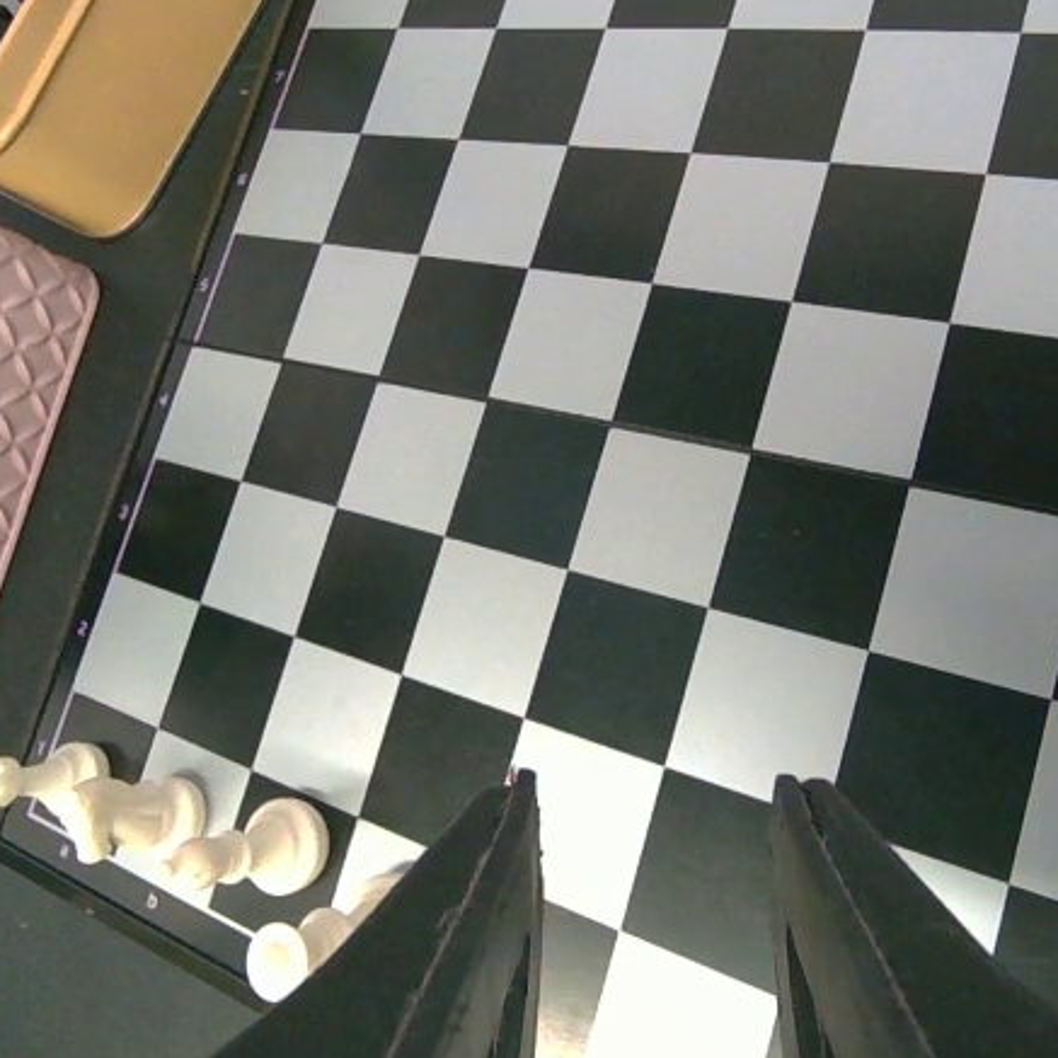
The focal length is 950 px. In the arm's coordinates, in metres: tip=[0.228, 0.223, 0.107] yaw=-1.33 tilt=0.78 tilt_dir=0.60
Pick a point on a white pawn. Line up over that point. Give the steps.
White pawn: at (279, 851)
Going straight down, the gripper lands at: (805, 799)
Gap right in the picture ≈ -0.109 m
Gap up in the picture ≈ -0.011 m
Picture right, in the arm's axes = (cos(yaw), sin(yaw)) = (cos(-1.33), sin(-1.33)) = (0.238, -0.971)
Picture up, in the arm's axes = (-sin(yaw), cos(yaw)) = (0.971, 0.238)
Move = gap right * picture right + gap up * picture up = -0.109 * (0.238, -0.971) + (-0.011) * (0.971, 0.238) = (-0.037, 0.103) m
New position = tip + move = (0.228, 0.223) + (-0.037, 0.103) = (0.191, 0.326) m
Distance to move = sqrt((-0.037)^2 + 0.103^2) = 0.109 m
Lined up to begin with (within 0.02 m)? 0.109 >= 0.02, so no
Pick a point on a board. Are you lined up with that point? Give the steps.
Board: at (751, 349)
Going straight down, the gripper lands at: (805, 799)
Gap right in the picture ≈ -0.007 m
Gap up in the picture ≈ 0.088 m
Picture right, in the arm's axes = (cos(yaw), sin(yaw)) = (cos(-1.33), sin(-1.33)) = (0.238, -0.971)
Picture up, in the arm's axes = (-sin(yaw), cos(yaw)) = (0.971, 0.238)
Move = gap right * picture right + gap up * picture up = -0.007 * (0.238, -0.971) + 0.088 * (0.971, 0.238) = (0.084, 0.028) m
New position = tip + move = (0.228, 0.223) + (0.084, 0.028) = (0.312, 0.251) m
Distance to move = sqrt(0.084^2 + 0.028^2) = 0.089 m
Lined up (within 0.02 m)? 0.089 >= 0.02, so no
